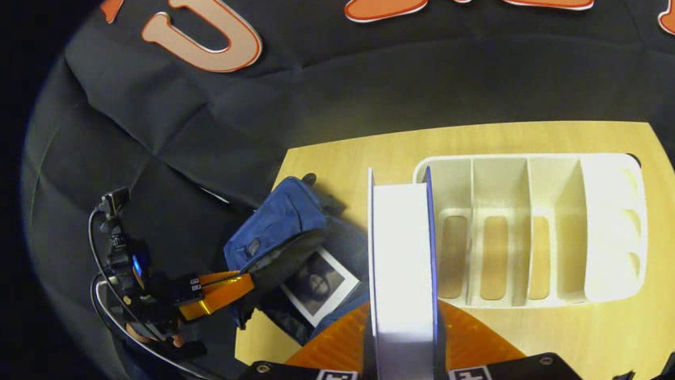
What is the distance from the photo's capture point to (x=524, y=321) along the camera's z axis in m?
0.32

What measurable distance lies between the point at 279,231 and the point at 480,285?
440 millimetres

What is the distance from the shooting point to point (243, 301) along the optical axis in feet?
1.28

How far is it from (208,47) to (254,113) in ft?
0.85

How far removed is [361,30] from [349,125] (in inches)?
13.65

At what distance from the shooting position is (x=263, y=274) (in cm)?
41.5

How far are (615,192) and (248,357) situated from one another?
3.164 ft

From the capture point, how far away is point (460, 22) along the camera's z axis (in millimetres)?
275

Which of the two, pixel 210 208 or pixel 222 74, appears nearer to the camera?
pixel 222 74

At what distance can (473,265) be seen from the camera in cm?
42.5

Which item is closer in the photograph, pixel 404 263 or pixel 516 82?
pixel 404 263

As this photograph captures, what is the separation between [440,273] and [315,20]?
1.834 feet

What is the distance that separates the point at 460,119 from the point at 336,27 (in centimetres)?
38.0

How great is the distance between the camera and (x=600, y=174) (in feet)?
0.72

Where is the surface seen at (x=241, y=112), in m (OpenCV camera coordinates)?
(-0.268, -0.230, 0.639)

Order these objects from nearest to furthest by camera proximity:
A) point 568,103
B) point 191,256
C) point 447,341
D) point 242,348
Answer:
point 447,341, point 568,103, point 242,348, point 191,256

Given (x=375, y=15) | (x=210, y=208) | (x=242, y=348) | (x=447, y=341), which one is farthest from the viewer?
(x=210, y=208)

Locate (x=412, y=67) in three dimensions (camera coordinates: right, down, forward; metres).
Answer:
(0.124, -0.253, 0.407)

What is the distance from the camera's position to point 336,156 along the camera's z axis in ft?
2.46

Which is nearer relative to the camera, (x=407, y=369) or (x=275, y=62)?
(x=407, y=369)

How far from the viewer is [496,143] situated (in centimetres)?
51.7

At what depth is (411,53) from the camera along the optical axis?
370 mm

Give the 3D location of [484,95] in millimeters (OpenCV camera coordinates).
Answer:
(289, -226, 434)
